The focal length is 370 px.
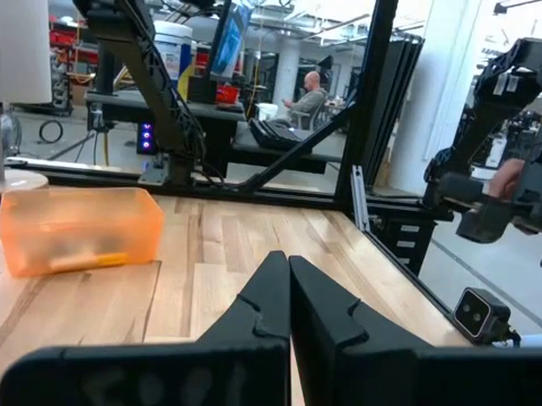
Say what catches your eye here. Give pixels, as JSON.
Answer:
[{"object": "seated person", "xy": [306, 96]}]

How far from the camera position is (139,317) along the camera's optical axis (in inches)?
14.19

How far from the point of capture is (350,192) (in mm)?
794

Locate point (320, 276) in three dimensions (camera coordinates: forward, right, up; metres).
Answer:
(0.088, 0.012, -0.018)

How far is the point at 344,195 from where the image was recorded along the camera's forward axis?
797mm

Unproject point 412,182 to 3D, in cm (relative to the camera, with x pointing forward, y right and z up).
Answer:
(376.1, 143.7, 21.2)

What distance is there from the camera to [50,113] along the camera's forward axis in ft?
11.641

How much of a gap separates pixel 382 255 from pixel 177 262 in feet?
1.095

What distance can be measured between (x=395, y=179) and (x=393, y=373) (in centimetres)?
398.8

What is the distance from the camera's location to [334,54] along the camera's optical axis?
3.886 meters

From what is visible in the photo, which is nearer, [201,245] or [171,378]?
[171,378]

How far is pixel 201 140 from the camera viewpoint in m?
0.759

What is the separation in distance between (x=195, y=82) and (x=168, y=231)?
24.13 inches

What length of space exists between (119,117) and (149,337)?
0.804m

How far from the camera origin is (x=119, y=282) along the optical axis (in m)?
0.415

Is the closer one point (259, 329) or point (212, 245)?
point (259, 329)

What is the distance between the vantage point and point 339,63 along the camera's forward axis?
3.889 metres

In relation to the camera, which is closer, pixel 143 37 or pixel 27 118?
pixel 143 37
